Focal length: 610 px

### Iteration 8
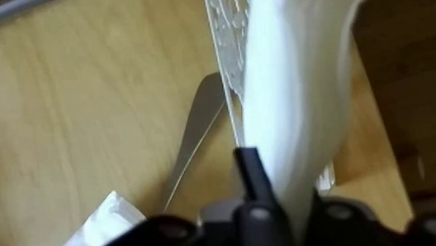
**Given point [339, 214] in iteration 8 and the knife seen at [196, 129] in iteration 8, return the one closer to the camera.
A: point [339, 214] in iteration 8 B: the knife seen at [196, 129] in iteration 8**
A

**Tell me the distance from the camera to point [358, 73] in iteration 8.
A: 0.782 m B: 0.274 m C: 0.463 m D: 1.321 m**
C


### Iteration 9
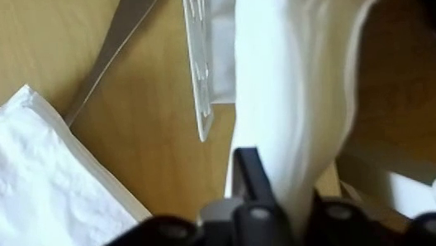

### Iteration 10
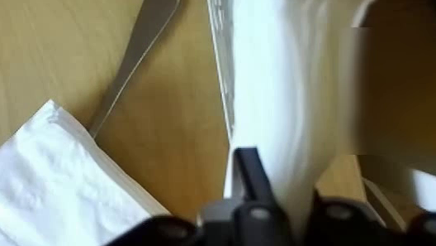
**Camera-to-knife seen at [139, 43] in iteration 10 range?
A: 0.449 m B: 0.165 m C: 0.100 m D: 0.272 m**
A

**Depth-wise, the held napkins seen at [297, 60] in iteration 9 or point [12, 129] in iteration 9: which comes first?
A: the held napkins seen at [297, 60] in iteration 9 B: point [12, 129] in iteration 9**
A

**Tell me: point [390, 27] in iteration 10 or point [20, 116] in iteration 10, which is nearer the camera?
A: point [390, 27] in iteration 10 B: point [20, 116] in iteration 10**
B

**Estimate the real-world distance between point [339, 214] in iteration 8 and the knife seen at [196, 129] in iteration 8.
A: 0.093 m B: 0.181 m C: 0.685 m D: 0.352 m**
D

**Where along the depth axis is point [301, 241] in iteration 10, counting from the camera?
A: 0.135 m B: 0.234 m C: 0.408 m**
A

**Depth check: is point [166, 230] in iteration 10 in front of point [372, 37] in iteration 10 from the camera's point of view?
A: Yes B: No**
A

